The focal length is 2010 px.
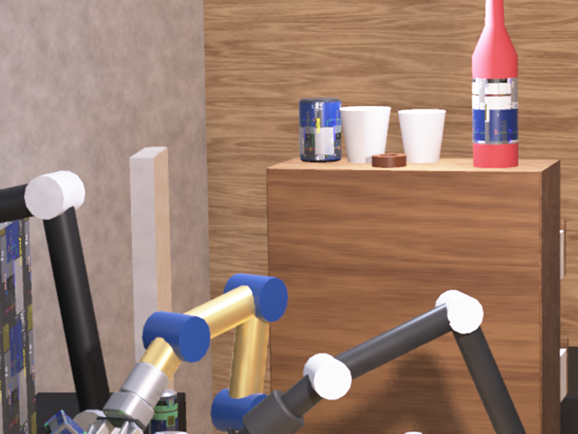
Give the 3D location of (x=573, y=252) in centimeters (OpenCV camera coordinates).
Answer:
(86.9, 10.9, 611.5)

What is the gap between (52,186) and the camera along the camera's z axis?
328.2 centimetres

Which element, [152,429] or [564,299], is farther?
[564,299]

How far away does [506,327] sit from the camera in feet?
10.956

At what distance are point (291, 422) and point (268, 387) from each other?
3956 mm

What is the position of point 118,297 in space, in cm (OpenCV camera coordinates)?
(-55.1, 26.2, 649.1)

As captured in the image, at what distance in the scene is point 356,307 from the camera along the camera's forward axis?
340.9 cm

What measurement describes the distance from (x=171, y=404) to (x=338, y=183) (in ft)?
1.881

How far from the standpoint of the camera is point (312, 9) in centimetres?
654.3

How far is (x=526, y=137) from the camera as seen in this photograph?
6159 mm

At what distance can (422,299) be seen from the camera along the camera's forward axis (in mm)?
3375

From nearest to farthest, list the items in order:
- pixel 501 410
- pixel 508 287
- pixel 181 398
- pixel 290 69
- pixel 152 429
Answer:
pixel 501 410 → pixel 508 287 → pixel 152 429 → pixel 181 398 → pixel 290 69

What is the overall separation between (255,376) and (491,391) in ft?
1.388

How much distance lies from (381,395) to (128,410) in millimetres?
569

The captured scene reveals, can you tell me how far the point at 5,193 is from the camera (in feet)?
10.871

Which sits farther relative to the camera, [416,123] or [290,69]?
[290,69]

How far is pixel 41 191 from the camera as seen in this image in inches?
129.50
